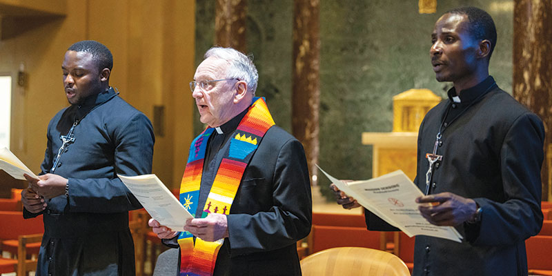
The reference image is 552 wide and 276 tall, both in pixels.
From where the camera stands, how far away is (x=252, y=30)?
510 inches

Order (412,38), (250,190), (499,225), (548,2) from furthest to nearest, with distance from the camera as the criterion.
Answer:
(412,38) > (548,2) > (250,190) > (499,225)

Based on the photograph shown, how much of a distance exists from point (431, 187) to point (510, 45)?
35.1 ft

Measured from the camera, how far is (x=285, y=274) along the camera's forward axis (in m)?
2.45

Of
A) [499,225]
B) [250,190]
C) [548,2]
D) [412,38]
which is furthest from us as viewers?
[412,38]

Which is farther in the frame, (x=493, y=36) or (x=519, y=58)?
(x=519, y=58)

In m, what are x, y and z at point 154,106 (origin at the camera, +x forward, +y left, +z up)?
(10.95, 2.17, 0.56)

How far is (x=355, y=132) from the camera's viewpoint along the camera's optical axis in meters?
12.9

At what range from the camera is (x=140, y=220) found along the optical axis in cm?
589

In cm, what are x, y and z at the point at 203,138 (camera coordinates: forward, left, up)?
(278, 33, 0)

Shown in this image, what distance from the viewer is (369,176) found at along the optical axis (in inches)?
502

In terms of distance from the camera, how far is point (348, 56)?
12953 millimetres

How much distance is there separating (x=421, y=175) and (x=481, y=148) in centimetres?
32

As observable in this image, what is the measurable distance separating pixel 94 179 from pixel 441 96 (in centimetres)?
1038

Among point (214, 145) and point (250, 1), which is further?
point (250, 1)

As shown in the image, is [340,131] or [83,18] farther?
[340,131]

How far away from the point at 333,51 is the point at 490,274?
11.1 m

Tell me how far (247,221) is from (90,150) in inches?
44.0

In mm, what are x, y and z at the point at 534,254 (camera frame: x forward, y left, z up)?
(4625, -1952, -884)

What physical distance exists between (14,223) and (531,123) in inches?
195

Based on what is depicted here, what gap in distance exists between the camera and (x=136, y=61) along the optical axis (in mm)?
10805

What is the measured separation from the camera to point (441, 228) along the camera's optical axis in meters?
1.83

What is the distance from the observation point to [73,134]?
3.13 m
